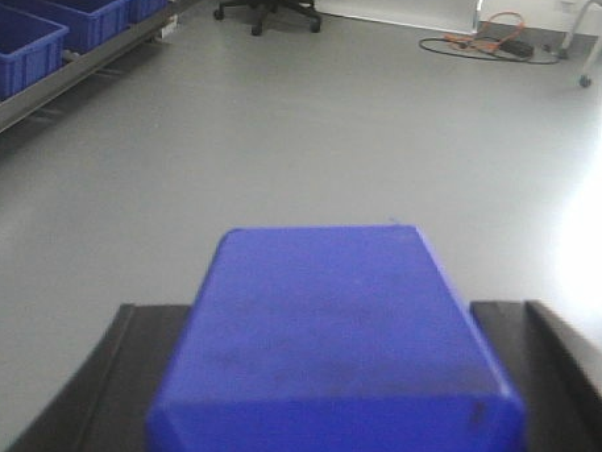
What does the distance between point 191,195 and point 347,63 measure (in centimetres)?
145.0

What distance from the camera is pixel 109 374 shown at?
0.300ft

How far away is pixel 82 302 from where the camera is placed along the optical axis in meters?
1.613

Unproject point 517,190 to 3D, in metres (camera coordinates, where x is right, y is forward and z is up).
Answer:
(0.740, 2.191, 0.121)

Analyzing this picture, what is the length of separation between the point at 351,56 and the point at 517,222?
5.163 ft

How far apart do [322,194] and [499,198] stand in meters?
0.597

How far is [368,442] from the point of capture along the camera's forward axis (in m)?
0.070

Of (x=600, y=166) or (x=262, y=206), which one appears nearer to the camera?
(x=262, y=206)

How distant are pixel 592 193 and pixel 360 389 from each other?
92.27 inches

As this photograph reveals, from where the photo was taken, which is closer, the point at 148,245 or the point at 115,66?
the point at 148,245

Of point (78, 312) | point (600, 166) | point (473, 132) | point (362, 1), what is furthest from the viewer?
point (362, 1)

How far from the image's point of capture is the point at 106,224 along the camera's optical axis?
189.0 cm

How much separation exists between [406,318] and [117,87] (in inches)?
110.88

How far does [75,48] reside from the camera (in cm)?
240.5

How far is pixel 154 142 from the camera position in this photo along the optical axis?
7.648 ft

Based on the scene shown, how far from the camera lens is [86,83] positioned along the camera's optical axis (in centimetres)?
273.3

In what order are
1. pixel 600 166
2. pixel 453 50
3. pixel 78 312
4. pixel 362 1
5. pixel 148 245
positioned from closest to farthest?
pixel 78 312 → pixel 148 245 → pixel 600 166 → pixel 453 50 → pixel 362 1

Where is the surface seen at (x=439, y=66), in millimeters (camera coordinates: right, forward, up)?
(705, 3219, 810)

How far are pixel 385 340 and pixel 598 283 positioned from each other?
73.65 inches

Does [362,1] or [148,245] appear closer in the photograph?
[148,245]

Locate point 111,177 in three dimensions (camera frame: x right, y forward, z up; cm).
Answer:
(-60.5, 211.3, 15.9)

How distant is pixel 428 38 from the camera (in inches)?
142.38

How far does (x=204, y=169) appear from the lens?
2192 mm
